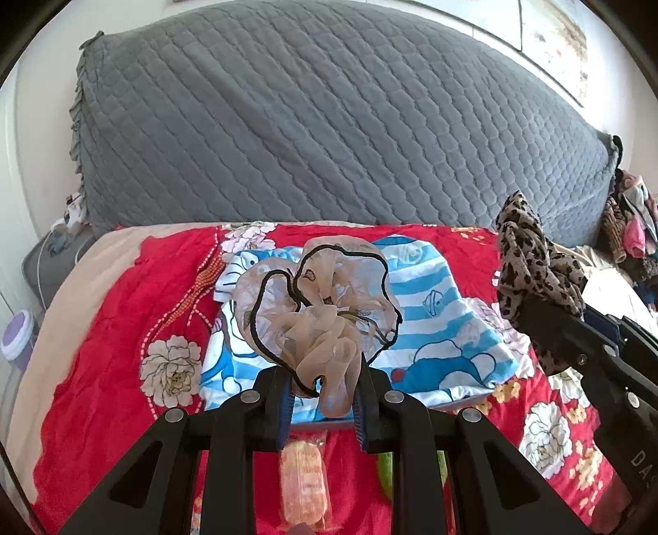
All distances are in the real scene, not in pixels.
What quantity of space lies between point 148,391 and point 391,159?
0.607 meters

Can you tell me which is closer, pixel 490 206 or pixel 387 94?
pixel 387 94

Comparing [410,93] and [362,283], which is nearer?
[362,283]

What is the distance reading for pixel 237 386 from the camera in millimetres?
238

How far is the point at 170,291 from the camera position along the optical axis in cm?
33.3

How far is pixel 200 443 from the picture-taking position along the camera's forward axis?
6.2 centimetres

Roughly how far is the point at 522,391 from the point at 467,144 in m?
0.564

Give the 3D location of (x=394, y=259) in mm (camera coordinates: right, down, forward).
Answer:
(100, -33, 356)

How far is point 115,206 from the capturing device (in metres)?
0.462

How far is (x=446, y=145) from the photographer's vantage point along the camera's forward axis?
0.496 m

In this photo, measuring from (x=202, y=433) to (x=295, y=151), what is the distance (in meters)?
0.528

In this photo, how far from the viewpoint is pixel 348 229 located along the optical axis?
0.493 metres

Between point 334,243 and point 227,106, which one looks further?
point 227,106

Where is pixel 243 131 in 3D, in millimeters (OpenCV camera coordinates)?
(-170, -313, 444)

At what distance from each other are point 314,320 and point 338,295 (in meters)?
0.022

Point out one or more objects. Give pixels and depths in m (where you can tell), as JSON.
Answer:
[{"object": "leopard scrunchie", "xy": [534, 271], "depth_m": 0.080}, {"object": "grey quilted headboard cover", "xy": [329, 123], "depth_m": 0.460}, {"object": "red floral bedspread", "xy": [103, 370]}, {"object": "blue-and-white striped cartoon cloth", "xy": [435, 329], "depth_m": 0.314}, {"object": "wrapped orange snack", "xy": [305, 482], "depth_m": 0.166}]

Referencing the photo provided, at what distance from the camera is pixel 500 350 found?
22.0 cm

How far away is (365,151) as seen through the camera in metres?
0.497
